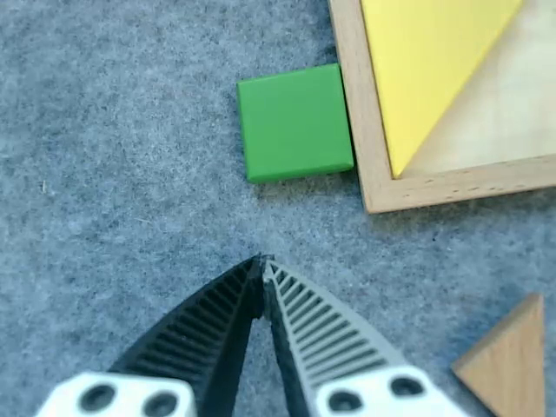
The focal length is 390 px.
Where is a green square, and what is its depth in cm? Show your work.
Position in the image: (295, 124)
Opposite edges: (240, 132), (347, 116)
Span in pixels = sqrt((347 - 240)^2 + (132 - 116)^2) = 108 px
Real span ≈ 3.4 cm
Distance = focal length * real span / span in pixels = 390 * 3.4 / 108 = 12.3 cm
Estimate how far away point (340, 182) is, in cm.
13.0
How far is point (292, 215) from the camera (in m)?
0.13
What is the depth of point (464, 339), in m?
0.12
